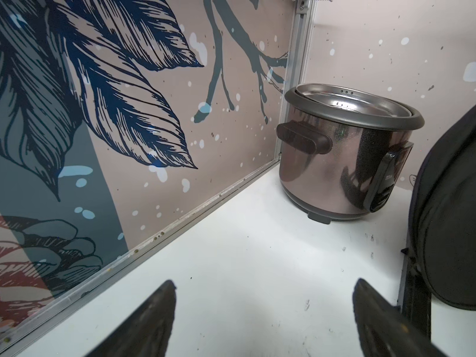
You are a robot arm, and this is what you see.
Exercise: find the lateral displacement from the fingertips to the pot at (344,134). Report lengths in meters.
That's 0.104 m right.
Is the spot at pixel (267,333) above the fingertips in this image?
No.
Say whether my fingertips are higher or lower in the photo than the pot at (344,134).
The fingertips are lower in the photo.
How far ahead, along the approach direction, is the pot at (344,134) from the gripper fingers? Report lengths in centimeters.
Roughly 18.5 cm.
